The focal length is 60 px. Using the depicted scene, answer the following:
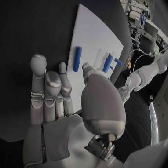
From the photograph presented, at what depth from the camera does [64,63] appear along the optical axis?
12.3cm

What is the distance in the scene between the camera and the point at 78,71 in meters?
0.176

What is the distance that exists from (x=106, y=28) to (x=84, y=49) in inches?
4.01

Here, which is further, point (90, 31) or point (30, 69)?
point (90, 31)

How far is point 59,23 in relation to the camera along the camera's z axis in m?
0.077

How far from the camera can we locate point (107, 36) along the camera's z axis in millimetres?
174

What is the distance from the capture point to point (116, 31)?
19.9 cm

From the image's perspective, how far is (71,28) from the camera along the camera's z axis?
0.324 feet

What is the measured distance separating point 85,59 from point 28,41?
0.145m

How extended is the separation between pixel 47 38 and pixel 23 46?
1.78 inches

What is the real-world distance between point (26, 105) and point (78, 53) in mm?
183

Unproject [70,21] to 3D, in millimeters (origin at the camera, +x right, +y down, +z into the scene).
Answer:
(-23, -97, 88)

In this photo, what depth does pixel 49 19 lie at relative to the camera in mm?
63

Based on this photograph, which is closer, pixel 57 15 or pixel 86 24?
pixel 57 15

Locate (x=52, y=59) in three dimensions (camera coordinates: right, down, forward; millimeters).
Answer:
(-65, -42, 108)

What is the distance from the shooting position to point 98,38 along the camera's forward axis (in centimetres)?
15.7

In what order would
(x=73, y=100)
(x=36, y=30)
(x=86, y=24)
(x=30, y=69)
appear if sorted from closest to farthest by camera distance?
(x=36, y=30) → (x=30, y=69) → (x=86, y=24) → (x=73, y=100)
